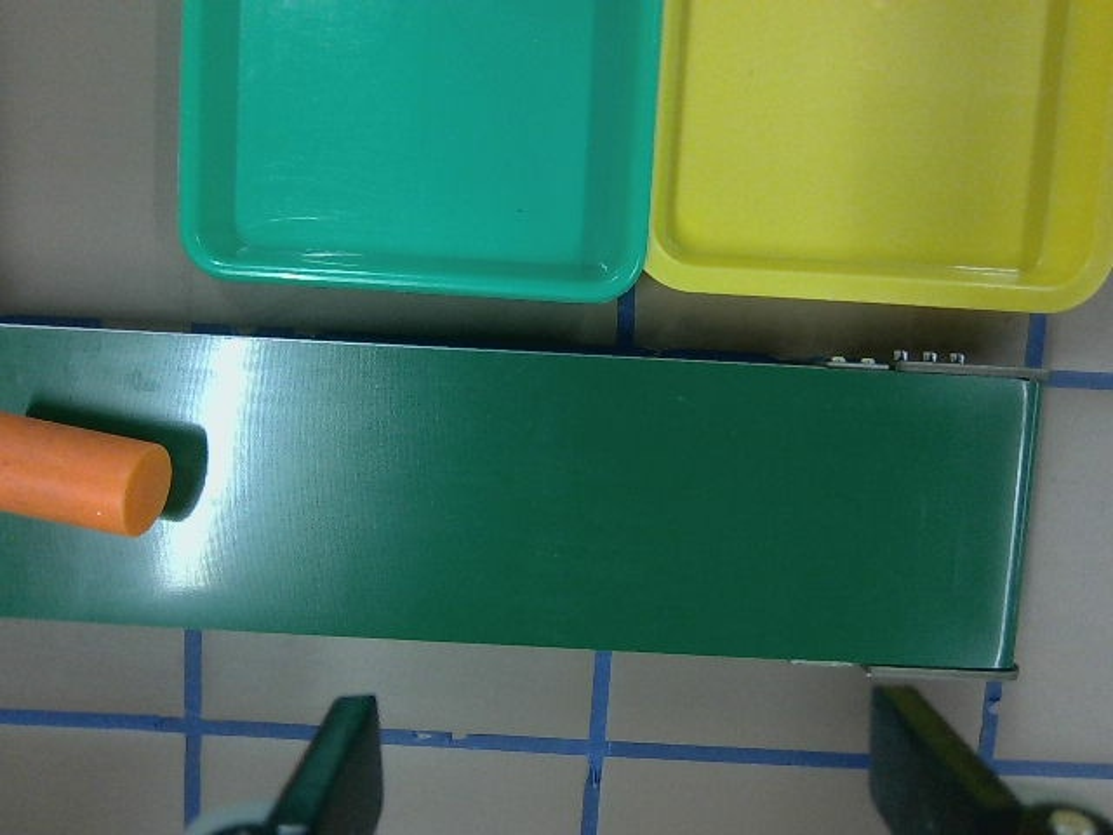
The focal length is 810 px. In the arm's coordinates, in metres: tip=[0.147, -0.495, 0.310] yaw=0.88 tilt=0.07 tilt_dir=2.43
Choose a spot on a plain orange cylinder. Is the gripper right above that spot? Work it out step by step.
Plain orange cylinder: at (63, 474)
Where the gripper would land: (585, 513)
Error right in the image: about -0.244 m
Error up in the image: about 0.029 m
Image right, in the arm's axes = (cos(yaw), sin(yaw)) = (cos(0.88), sin(0.88)) = (0.637, 0.771)
Image up, in the arm's axes = (-sin(yaw), cos(yaw)) = (-0.771, 0.637)
Move = error right * image right + error up * image up = -0.244 * (0.637, 0.771) + 0.029 * (-0.771, 0.637) = (-0.178, -0.170) m
Target = tip + move = (0.147, -0.495) + (-0.178, -0.170) = (-0.031, -0.665) m
Distance to move = sqrt((-0.178)^2 + (-0.170)^2) = 0.246 m
Lined up (within 0.02 m)? 0.246 >= 0.02, so no
